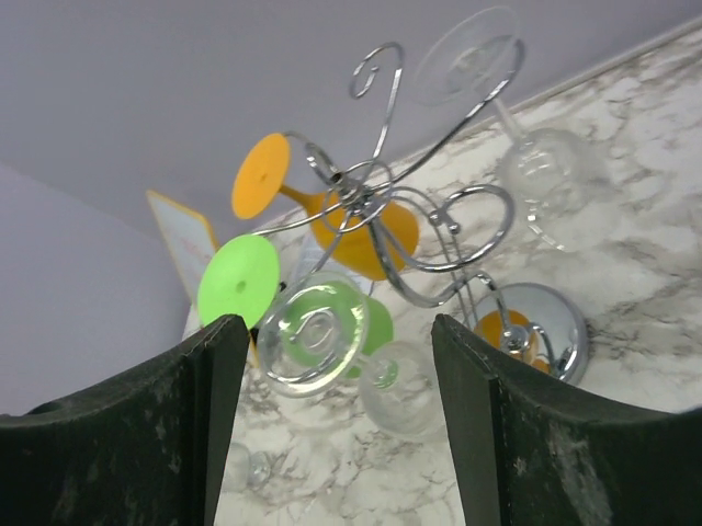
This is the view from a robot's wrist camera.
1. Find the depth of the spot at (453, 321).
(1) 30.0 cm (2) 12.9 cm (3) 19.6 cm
(2)
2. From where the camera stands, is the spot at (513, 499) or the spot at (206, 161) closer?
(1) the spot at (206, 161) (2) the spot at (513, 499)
(2)
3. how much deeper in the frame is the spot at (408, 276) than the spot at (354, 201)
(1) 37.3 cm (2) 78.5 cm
(1)
